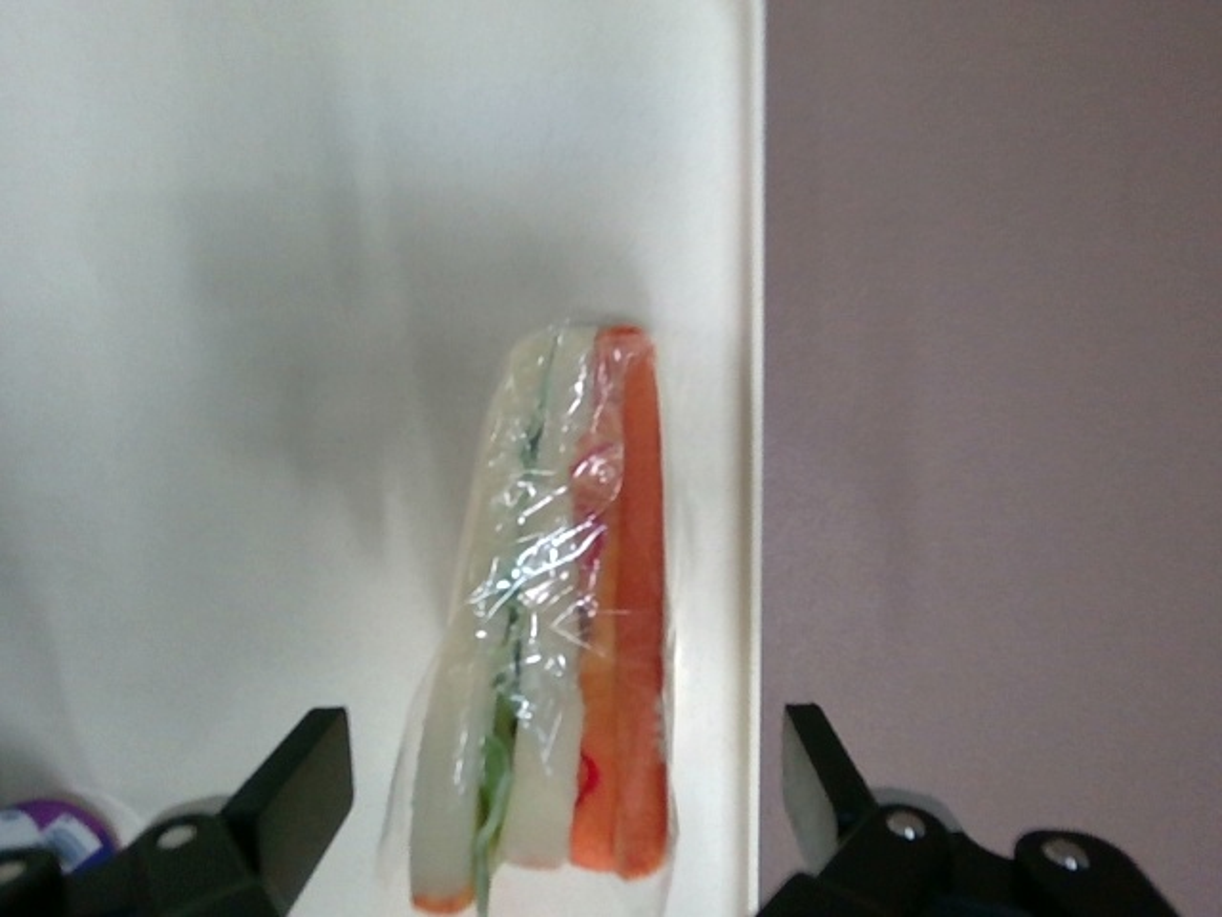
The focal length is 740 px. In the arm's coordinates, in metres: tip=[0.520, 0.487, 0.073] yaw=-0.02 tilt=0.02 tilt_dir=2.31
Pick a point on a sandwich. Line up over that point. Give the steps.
Sandwich: pixel (562, 619)
Where the gripper would land: (573, 712)
Gap right in the image ≈ -0.003 m
Gap up in the image ≈ 0.017 m
Image right, in the arm's axes = (cos(yaw), sin(yaw)) = (cos(-0.02), sin(-0.02)) = (1.000, -0.020)
Image up, in the arm's axes = (-sin(yaw), cos(yaw)) = (0.020, 1.000)
Move = gap right × image right + gap up × image up = -0.003 × (1.000, -0.020) + 0.017 × (0.020, 1.000) = (-0.003, 0.017) m
New position = tip + move = (0.520, 0.487) + (-0.003, 0.017) = (0.517, 0.504) m
Length of the move = √((-0.003)² + 0.017²) = 0.017 m
Lined up before the move (within 0.02 m)? 0.017 < 0.02, so yes
